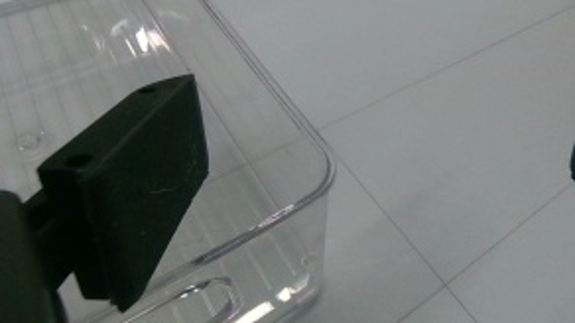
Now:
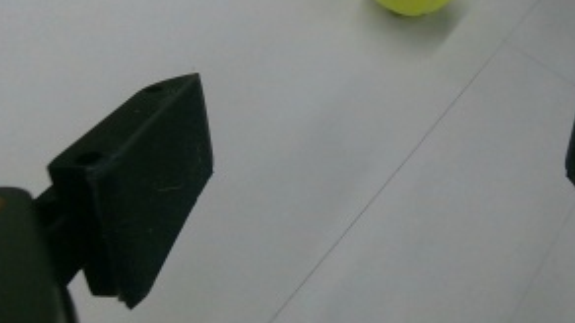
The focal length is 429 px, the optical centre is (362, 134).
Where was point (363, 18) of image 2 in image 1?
out of view
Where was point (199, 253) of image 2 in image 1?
[372, 29]
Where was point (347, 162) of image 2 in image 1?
[495, 10]
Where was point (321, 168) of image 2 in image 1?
[474, 8]
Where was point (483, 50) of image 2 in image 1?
out of view
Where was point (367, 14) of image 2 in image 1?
out of view
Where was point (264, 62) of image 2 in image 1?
out of view
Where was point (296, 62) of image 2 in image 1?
out of view
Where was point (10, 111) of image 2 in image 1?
out of view
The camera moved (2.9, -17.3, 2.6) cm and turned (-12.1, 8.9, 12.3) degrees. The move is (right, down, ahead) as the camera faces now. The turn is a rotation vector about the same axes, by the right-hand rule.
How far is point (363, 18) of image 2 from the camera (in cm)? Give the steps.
In image 1: out of view, so can't triangulate
Depth ≈ 30.3 cm
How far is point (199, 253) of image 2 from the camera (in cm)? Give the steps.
In image 1: (372, 29)
Lens distortion: small
Corrected for the turn = (372, 29) rotated by (12.1, -8.9, -12.3) degrees = (268, -68)
Parallax in y = -68 − 253 = -321 px
Pixels from centre = -68 − 134 = -202 px
Depth = (focal length × move down − pixels from centre × move ahead) / parallax = (429 × (-17.3) − (-202) × 2.6) / (-321) = (-7421.7 − (-525.2)) / (-321) = -6896.5 / (-321) = 21.5 cm
